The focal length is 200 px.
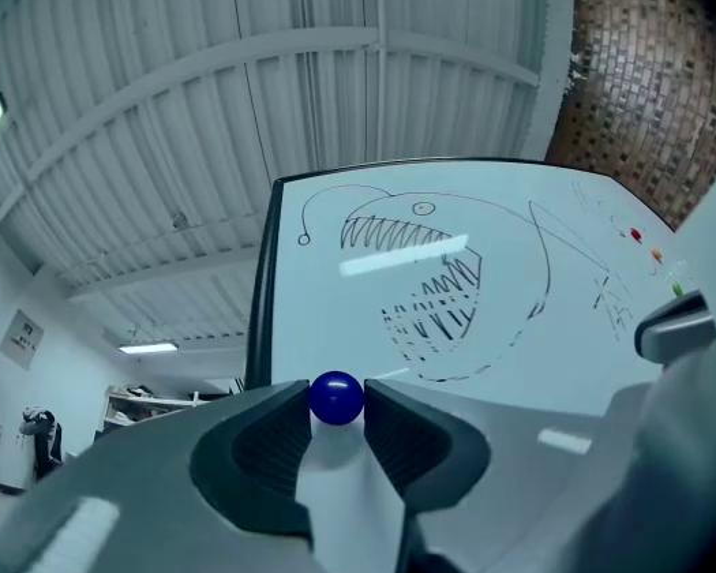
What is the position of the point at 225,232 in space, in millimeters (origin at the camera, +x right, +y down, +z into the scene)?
(-1152, -476, 1552)

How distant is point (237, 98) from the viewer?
86.4 centimetres

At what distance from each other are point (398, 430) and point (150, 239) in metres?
2.372

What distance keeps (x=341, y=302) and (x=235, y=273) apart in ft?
6.851

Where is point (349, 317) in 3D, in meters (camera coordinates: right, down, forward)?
(-0.006, 0.024, 0.157)

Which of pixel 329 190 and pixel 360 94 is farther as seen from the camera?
pixel 360 94

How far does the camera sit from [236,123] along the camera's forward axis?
0.975m

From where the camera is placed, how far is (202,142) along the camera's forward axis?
97.8cm

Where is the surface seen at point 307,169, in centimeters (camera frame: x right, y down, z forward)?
(-35.4, -86.0, 135.5)

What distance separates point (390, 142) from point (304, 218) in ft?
4.908

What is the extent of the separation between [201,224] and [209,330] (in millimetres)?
1787

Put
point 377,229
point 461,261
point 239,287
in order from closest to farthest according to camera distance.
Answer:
point 461,261 → point 377,229 → point 239,287

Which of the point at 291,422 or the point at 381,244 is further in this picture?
the point at 381,244

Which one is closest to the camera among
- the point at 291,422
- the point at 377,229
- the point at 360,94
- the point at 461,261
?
the point at 291,422

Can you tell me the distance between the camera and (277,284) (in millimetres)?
181

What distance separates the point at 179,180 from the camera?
109.8 centimetres

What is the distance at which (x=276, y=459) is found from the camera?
0.196ft

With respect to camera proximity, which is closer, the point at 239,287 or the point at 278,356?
the point at 278,356

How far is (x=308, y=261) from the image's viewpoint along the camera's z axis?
0.652 feet

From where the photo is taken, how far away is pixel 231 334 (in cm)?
266.4

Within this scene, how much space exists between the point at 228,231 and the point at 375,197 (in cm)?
175.0

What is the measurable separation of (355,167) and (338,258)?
25.6 cm

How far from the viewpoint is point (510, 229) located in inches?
8.74
